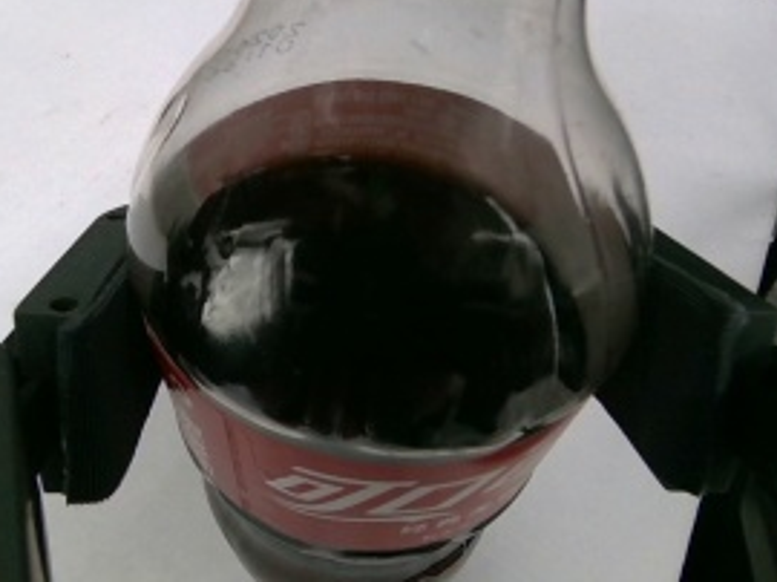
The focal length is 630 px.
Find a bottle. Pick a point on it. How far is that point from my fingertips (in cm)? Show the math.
Where the fingertips would meet: at (375, 247), depth ≈ 11.2 cm
Bottle: at (389, 220), depth ≈ 6.7 cm
Forward = object depth − fingertip depth = 6.7 − 11.2 = -4.5 cm
Right of the fingertips ≈ -0.2 cm
Down from the fingertips ≈ -0.4 cm
Straight-line distance = √(forward² + right² + down²) = √((-4.5)² + (-0.2)² + (-0.4)²) = 4.5 cm
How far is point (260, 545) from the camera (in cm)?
10.6
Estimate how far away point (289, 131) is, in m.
0.07
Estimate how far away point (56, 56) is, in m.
0.31
